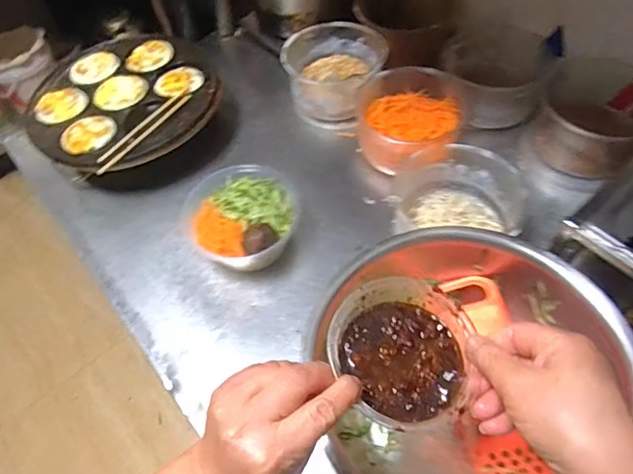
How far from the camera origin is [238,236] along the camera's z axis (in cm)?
65.1

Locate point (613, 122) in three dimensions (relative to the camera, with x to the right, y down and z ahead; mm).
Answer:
(473, -183, 769)

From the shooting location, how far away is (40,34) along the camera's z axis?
5.809 feet

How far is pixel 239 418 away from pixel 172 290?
45.2 centimetres

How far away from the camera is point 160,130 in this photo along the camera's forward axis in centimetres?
75.3

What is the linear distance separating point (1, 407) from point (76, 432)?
0.762 feet

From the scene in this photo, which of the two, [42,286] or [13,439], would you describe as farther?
[42,286]

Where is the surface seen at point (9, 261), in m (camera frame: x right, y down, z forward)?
(-1.112, 0.088, 1.746)

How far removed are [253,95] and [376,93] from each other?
0.860 feet

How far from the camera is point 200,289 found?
0.693m

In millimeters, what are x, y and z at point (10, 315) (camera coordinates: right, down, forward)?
(-1040, 266, 1641)

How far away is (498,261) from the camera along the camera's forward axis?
0.632 metres

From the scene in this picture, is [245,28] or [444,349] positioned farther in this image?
[245,28]

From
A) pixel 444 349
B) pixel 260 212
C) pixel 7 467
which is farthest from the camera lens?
pixel 7 467

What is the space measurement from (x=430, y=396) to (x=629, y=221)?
0.347 meters

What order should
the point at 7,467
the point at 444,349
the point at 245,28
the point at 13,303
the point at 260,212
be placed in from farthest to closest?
the point at 13,303, the point at 7,467, the point at 245,28, the point at 260,212, the point at 444,349

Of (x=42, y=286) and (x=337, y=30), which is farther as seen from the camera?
(x=42, y=286)

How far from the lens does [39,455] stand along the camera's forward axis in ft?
4.489

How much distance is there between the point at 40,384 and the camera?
1.475 m

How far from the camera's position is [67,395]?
141.7 centimetres

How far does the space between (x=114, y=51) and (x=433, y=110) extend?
57.9 cm

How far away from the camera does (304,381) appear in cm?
28.9

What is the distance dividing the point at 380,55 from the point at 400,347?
63.1 centimetres
